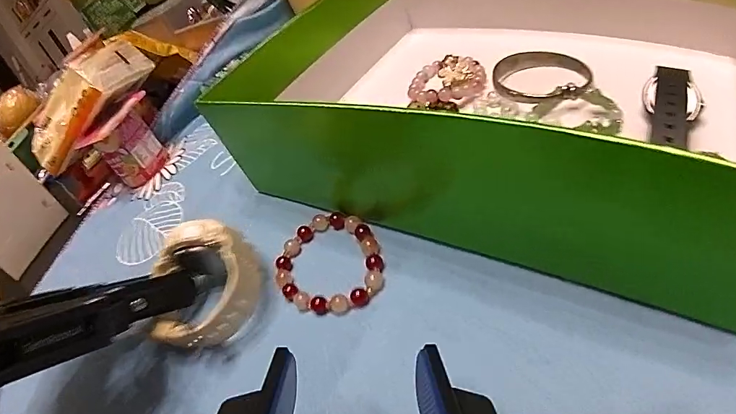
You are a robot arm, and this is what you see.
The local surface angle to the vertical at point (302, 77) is 4 degrees.
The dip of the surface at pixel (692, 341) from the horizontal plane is 0 degrees.
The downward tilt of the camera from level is 41 degrees.
